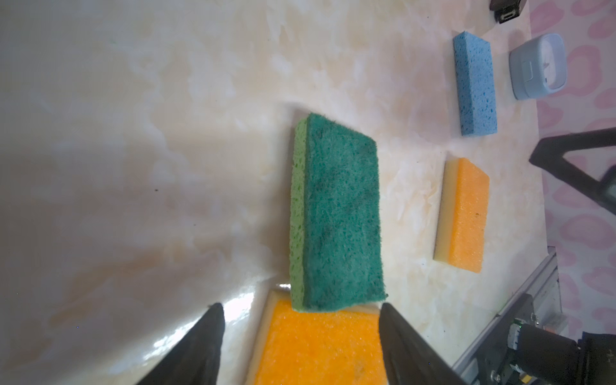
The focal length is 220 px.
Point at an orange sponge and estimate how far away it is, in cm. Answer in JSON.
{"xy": [463, 214], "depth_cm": 24.2}
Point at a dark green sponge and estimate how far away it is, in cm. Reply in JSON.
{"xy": [337, 268], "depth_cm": 13.6}
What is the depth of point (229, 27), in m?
0.14
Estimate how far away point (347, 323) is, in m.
0.15
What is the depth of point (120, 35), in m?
0.11
